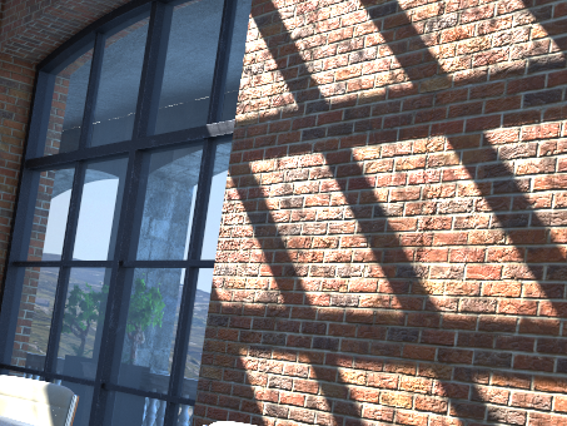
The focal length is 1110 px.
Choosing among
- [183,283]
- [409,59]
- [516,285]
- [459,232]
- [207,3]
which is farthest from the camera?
[207,3]

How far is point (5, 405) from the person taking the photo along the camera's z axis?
408 centimetres

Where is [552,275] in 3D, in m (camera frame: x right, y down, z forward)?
(0.95, 0.22, 4.10)

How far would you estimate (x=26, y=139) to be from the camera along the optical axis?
8971 mm

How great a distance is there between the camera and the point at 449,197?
4573 mm

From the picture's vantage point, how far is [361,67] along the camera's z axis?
17.0 ft

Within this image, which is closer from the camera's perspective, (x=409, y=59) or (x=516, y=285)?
(x=516, y=285)

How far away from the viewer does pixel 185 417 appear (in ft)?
21.5

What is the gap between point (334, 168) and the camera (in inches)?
204

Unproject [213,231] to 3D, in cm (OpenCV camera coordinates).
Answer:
(-43, 11, 672)

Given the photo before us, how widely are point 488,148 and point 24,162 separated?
532 cm

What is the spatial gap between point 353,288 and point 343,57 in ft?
3.69

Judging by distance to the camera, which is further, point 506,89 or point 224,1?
point 224,1

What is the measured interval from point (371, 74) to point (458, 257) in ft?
3.49

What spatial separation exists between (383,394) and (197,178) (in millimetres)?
2709

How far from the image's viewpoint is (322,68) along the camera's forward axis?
539cm

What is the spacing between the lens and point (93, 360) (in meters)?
7.57

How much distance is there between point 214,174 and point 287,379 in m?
2.02

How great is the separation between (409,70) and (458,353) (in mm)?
1281

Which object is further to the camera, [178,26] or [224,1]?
[178,26]

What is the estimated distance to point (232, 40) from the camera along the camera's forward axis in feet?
22.9

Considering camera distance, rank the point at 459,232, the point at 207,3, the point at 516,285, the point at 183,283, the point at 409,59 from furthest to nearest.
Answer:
the point at 207,3 > the point at 183,283 > the point at 409,59 > the point at 459,232 > the point at 516,285

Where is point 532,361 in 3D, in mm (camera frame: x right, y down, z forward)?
(882, 533, 4091)
